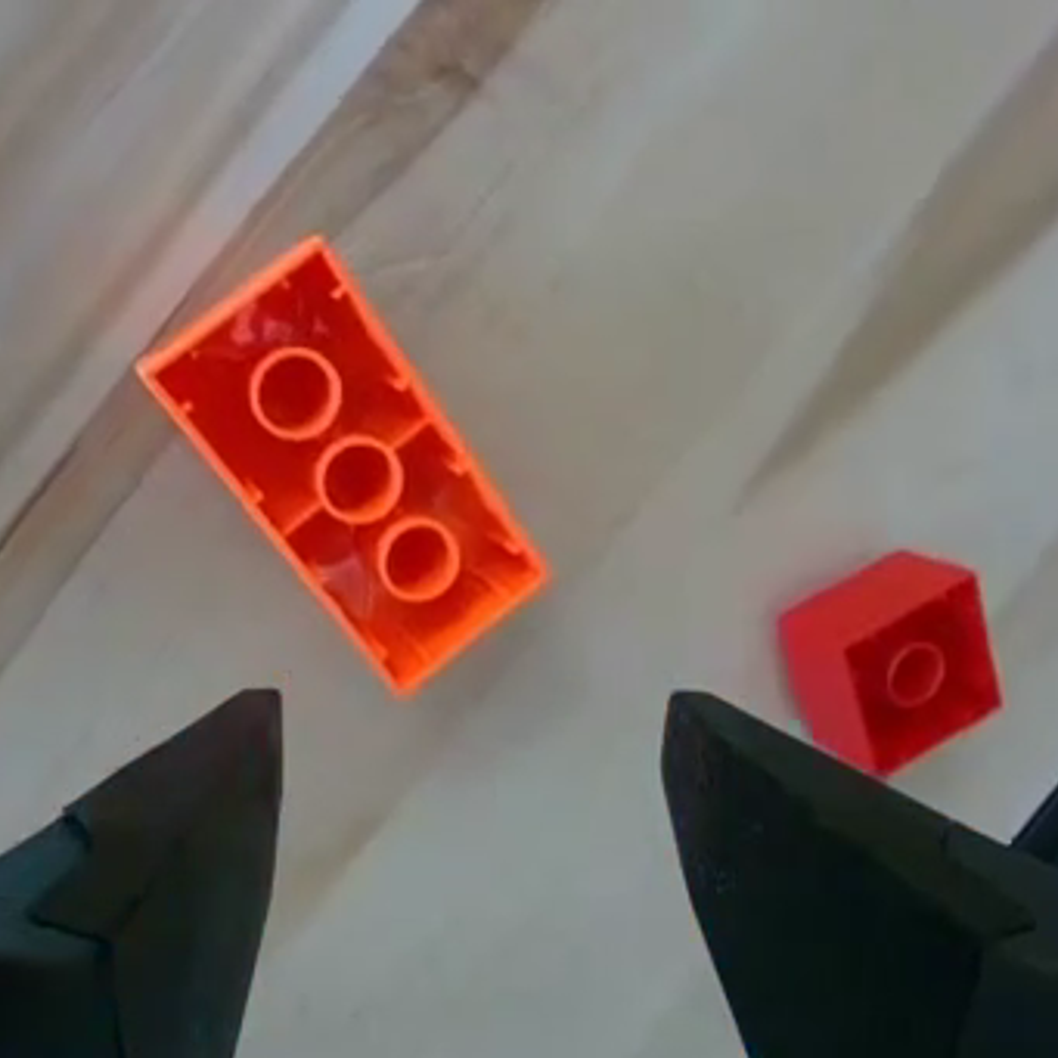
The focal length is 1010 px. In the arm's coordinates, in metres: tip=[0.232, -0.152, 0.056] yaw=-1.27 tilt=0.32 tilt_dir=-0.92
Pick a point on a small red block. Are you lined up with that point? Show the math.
Small red block: at (895, 659)
Going straight down, the gripper lands at: (366, 616)
Offset right in the picture ≈ 0.102 m
Offset up in the picture ≈ -0.017 m
Picture right, in the arm's axes = (cos(yaw), sin(yaw)) = (cos(-1.27), sin(-1.27)) = (0.296, -0.955)
Picture up, in the arm's axes = (-sin(yaw), cos(yaw)) = (0.955, 0.296)
Move = offset right × picture right + offset up × picture up = 0.102 × (0.296, -0.955) + (-0.017) × (0.955, 0.296) = (0.014, -0.102) m
Target = tip + move = (0.232, -0.152) + (0.014, -0.102) = (0.246, -0.254) m
Distance to move = √(0.014² + (-0.102)²) = 0.103 m
Lined up (within 0.02 m)? 0.103 ≥ 0.02, so no
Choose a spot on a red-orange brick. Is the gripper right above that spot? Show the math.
Red-orange brick: at (345, 463)
Going straight down, the gripper lands at: (366, 616)
Offset right in the picture ≈ -0.002 m
Offset up in the picture ≈ 0.024 m
Picture right, in the arm's axes = (cos(yaw), sin(yaw)) = (cos(-1.27), sin(-1.27)) = (0.296, -0.955)
Picture up, in the arm's axes = (-sin(yaw), cos(yaw)) = (0.955, 0.296)
Move = offset right × picture right + offset up × picture up = -0.002 × (0.296, -0.955) + 0.024 × (0.955, 0.296) = (0.022, 0.009) m
Target = tip + move = (0.232, -0.152) + (0.022, 0.009) = (0.254, -0.143) m
Distance to move = √(0.022² + 0.009²) = 0.024 m
Lined up (within 0.02 m)? 0.024 ≥ 0.02, so no
